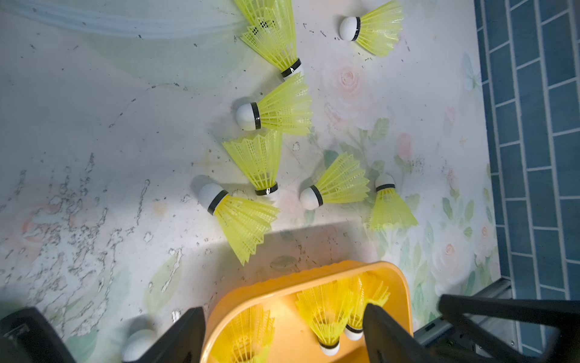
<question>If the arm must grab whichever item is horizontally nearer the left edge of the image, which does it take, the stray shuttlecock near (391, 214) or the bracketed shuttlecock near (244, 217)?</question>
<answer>the bracketed shuttlecock</answer>
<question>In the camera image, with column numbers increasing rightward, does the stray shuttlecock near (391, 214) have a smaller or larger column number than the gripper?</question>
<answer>larger</answer>
